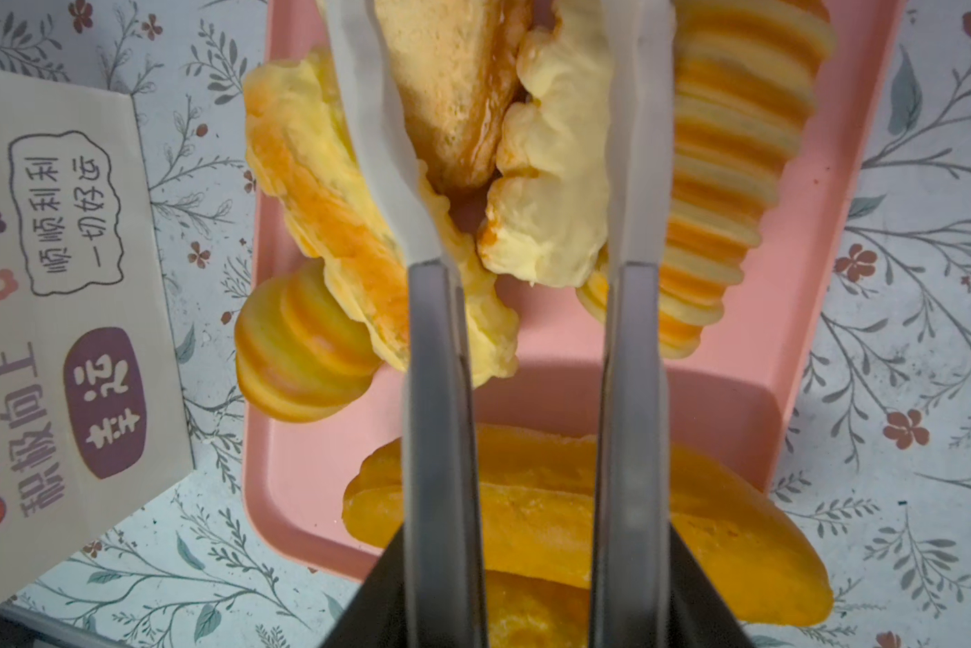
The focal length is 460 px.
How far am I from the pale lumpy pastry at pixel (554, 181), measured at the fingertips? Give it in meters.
The gap between the jaw tips and the pale lumpy pastry at pixel (554, 181) is about 0.101 m.
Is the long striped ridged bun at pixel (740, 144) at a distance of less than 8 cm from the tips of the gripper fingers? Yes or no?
no
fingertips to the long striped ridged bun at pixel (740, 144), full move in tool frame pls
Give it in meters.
Using the gripper's own axes, the move from the fingertips to the long striped ridged bun at pixel (740, 144) is 0.075 m to the right, 0.048 m up and 0.104 m forward.
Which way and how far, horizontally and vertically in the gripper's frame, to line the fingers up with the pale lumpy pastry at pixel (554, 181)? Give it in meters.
To line the gripper up with the pale lumpy pastry at pixel (554, 181) in its own frame, it should move 0.008 m to the right and 0.038 m up.
